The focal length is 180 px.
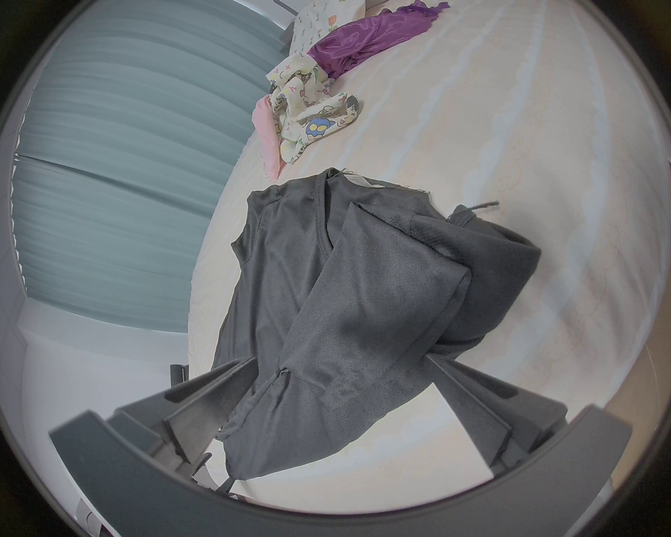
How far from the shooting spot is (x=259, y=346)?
22.8 cm

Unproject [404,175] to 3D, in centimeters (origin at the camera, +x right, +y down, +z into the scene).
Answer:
(5.9, -8.0, 13.8)

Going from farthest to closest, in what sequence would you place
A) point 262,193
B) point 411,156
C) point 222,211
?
point 222,211 > point 262,193 > point 411,156

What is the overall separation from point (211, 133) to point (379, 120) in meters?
1.476

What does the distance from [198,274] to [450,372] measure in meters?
1.232

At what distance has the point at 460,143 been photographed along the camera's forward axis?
105 millimetres

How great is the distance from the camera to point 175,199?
1095 millimetres

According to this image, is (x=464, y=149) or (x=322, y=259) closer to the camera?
(x=464, y=149)

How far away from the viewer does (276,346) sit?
0.201 metres

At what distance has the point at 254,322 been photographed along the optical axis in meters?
0.247

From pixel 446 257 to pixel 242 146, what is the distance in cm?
160.1

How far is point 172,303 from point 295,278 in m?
2.312

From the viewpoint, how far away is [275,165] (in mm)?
305

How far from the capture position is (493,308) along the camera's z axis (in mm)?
75

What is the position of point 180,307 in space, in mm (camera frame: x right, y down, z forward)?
(-1816, 454, 1691)

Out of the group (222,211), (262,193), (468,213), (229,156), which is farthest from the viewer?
(229,156)

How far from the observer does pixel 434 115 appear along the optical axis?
0.122 meters

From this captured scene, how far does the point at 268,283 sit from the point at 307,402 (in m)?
0.156

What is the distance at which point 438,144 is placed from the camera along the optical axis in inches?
4.65

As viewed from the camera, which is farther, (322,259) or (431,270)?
(322,259)

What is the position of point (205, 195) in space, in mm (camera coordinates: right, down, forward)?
(-1057, -596, 1214)

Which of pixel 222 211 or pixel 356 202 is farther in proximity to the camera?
pixel 222 211

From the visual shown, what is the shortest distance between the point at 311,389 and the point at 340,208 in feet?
0.583
